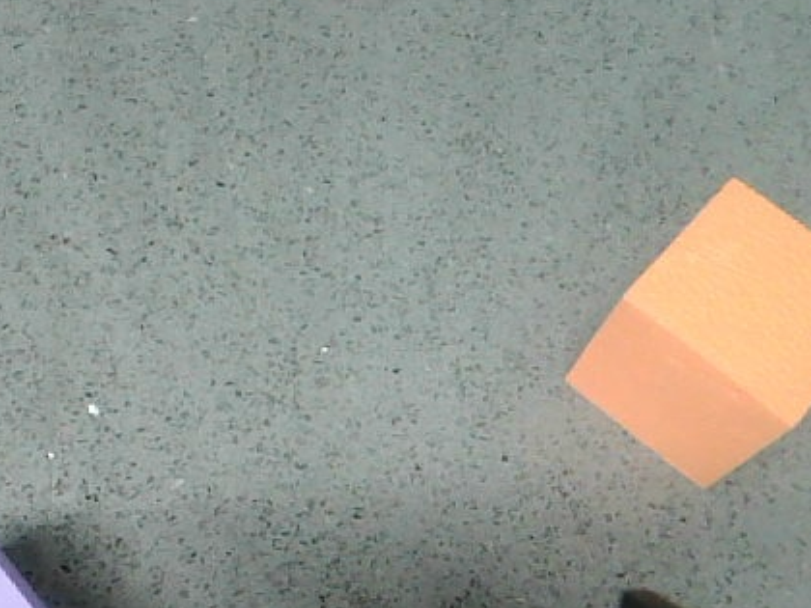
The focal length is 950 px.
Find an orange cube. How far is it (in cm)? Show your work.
Position in the image: (713, 356)
Edge pixels: (647, 443), (810, 230)
Span in pixels = √((810 - 647)² + (443 - 230)²) = 268 px
Actual span ≈ 8.3 cm
Depth = focal length · actual span / span in pixels = 950 · 8.3 / 268 = 29.4 cm
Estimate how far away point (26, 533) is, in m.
0.312
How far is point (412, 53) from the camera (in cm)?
39.2
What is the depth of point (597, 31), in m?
0.400
